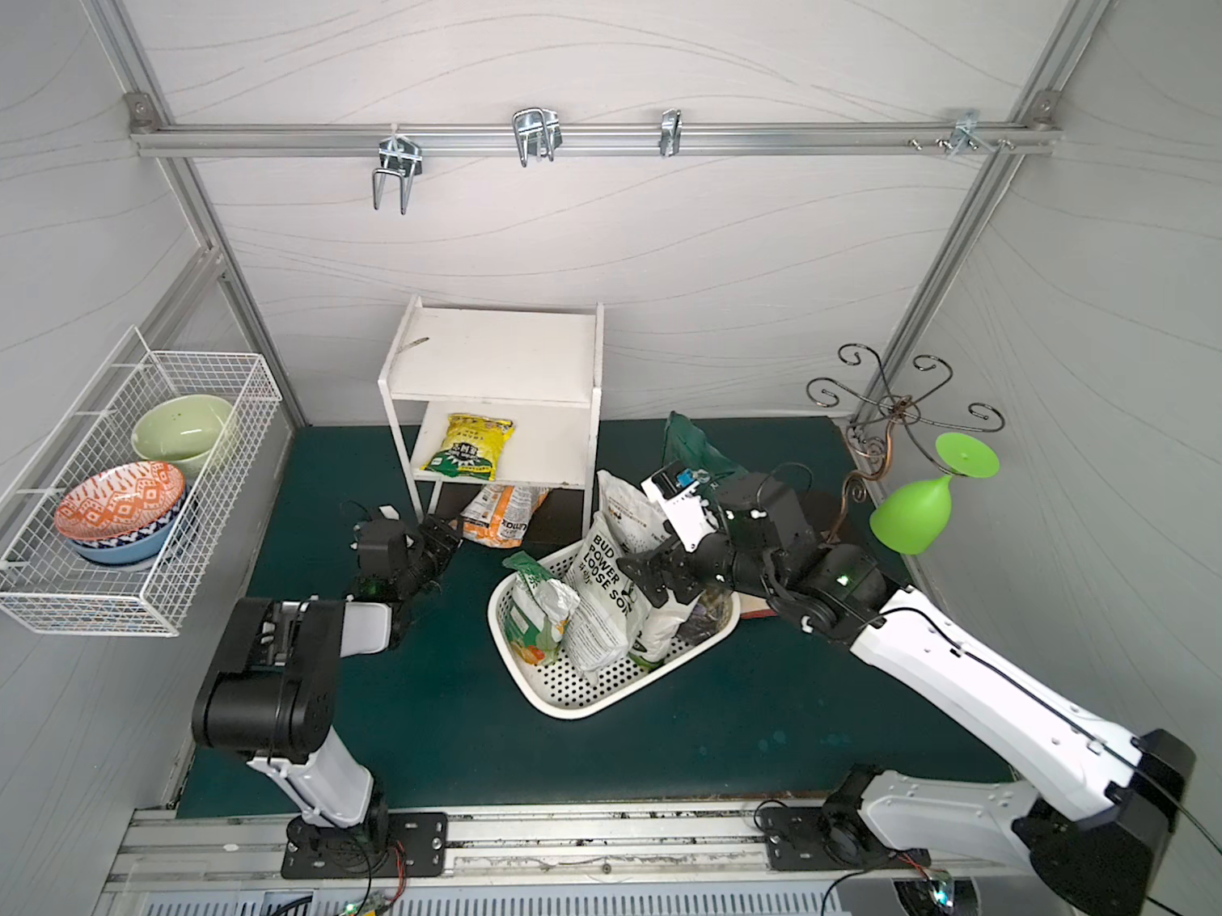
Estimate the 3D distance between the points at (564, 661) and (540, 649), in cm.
7.7
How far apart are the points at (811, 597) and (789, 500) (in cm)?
8.6
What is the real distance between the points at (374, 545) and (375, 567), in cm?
2.8
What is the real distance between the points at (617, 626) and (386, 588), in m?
0.32
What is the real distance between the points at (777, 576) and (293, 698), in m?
0.43
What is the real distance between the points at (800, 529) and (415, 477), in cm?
59.0
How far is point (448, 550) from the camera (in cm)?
85.8
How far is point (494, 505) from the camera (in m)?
1.01
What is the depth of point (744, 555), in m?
0.56
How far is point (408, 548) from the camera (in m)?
0.79
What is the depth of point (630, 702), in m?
0.83
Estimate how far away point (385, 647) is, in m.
0.70
